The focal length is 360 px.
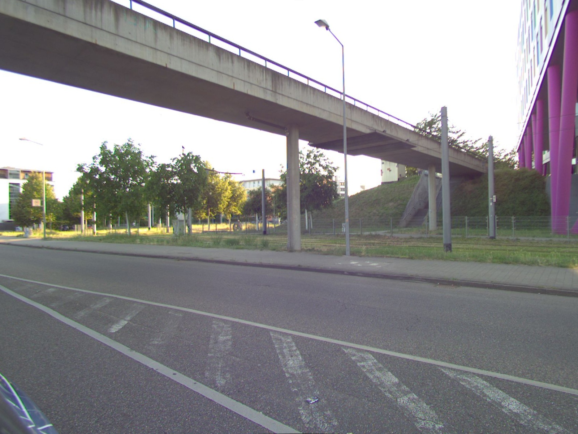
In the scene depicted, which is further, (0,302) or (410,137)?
(410,137)

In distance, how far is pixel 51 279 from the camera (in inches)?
392

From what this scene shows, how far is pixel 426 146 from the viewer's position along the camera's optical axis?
84.8 feet

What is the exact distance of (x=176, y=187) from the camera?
2302cm

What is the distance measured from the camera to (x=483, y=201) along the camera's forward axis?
110 ft

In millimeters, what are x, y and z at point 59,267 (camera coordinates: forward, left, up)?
(13005, 8075, -1708)

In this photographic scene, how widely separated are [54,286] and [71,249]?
14.4 m

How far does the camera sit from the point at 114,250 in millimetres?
20185

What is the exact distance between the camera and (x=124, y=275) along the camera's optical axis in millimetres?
10736

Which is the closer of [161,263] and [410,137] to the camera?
[161,263]

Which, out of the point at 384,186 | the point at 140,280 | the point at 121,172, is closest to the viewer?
the point at 140,280

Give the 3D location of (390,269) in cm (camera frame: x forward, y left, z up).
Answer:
(1060, -302, -152)

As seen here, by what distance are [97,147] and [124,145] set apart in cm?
258

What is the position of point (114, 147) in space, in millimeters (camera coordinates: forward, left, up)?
(29586, 14027, 5459)

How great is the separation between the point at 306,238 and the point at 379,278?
19975 mm

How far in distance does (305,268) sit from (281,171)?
26855 mm

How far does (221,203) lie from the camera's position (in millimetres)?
55291

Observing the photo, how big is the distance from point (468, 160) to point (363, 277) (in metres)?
28.7

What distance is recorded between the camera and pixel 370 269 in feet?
35.6

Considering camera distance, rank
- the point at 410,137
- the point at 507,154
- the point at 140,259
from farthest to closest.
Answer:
1. the point at 507,154
2. the point at 410,137
3. the point at 140,259

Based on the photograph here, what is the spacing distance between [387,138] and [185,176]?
1277 cm

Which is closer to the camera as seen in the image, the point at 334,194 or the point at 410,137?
the point at 410,137

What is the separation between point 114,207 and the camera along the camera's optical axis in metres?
29.7
